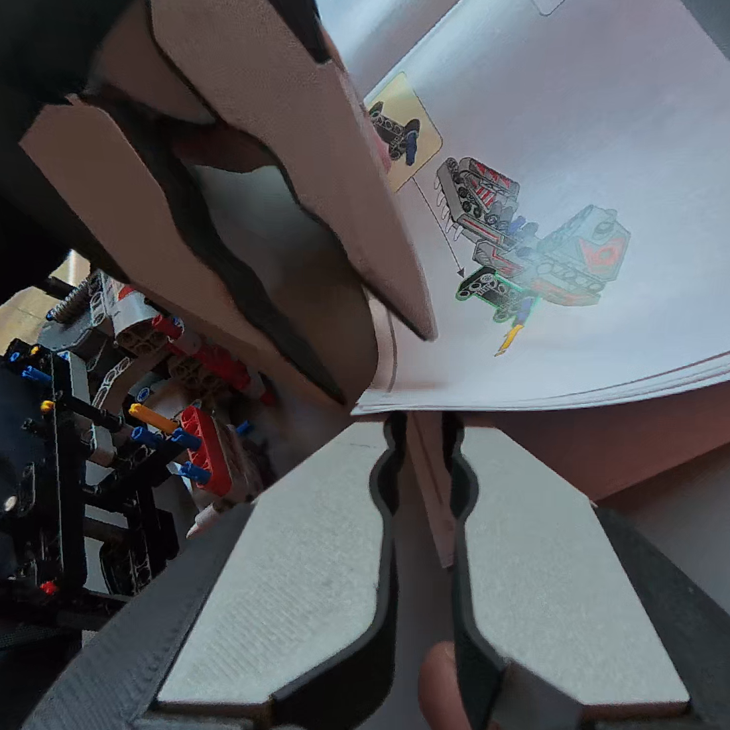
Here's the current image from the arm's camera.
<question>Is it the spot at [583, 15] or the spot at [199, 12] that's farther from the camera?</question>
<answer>The spot at [583, 15]</answer>
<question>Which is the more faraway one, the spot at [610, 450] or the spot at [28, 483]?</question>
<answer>The spot at [28, 483]</answer>
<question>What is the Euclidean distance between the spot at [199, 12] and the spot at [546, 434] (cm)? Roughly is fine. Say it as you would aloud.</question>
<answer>Thirteen centimetres</answer>
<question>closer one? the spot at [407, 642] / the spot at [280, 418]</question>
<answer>The spot at [407, 642]</answer>
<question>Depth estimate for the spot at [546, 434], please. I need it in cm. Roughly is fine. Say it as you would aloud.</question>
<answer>Fourteen centimetres</answer>
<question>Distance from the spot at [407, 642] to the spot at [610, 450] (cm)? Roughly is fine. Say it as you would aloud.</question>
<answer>Eight centimetres</answer>
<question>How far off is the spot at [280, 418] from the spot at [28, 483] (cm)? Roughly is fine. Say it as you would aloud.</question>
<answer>Nine centimetres</answer>
